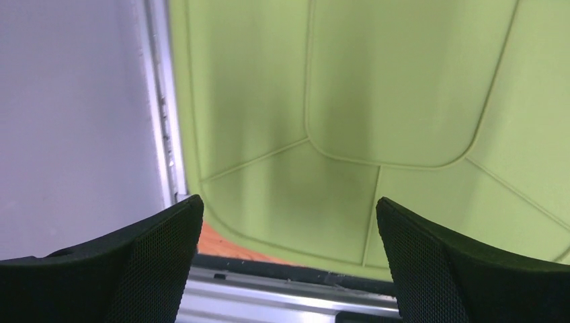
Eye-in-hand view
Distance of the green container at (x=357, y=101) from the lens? 0.146 m.
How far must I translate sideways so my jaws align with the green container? 0.034 m to the right.
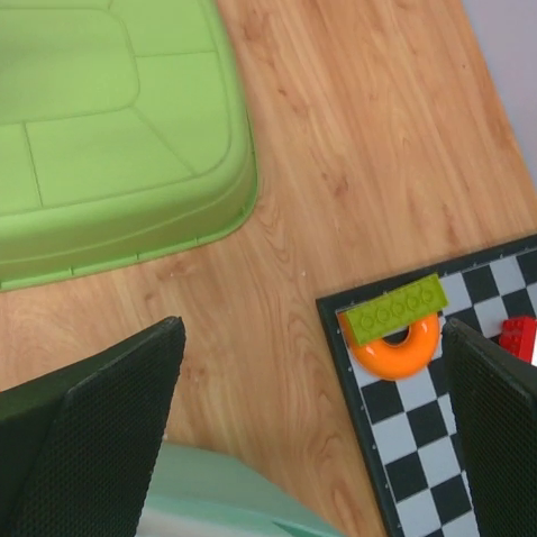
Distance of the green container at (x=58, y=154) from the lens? 0.336 m.
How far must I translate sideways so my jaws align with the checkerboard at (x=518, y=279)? 0.205 m to the right.
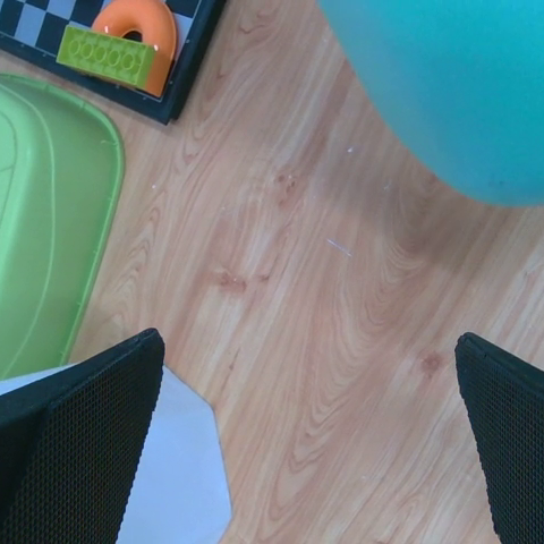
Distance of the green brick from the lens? 0.399 m.
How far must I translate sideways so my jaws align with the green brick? 0.176 m to the left.
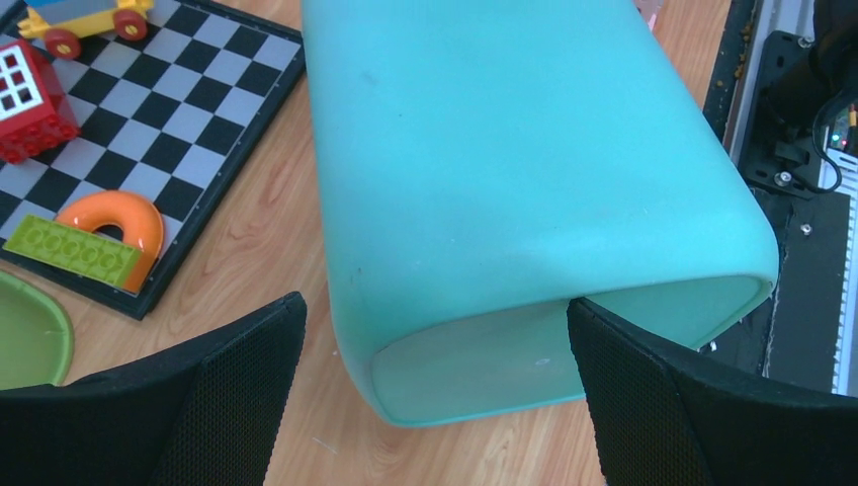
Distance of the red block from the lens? 0.372 m.
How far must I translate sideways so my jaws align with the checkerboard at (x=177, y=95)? 0.257 m to the left.
